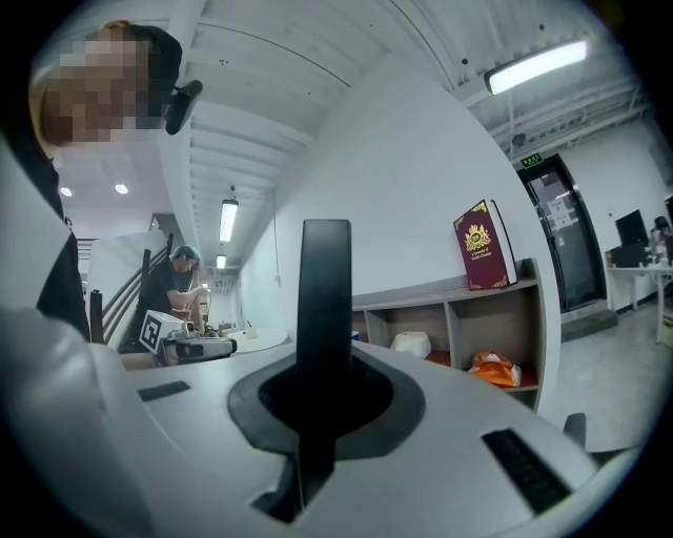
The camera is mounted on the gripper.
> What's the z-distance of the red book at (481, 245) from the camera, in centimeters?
33.8 cm
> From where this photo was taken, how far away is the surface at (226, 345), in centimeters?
21.8 cm
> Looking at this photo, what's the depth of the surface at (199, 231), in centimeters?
260.5 cm
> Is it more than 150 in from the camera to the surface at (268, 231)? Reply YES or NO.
NO
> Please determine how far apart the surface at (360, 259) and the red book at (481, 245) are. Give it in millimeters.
531 mm
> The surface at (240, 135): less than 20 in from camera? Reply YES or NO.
NO
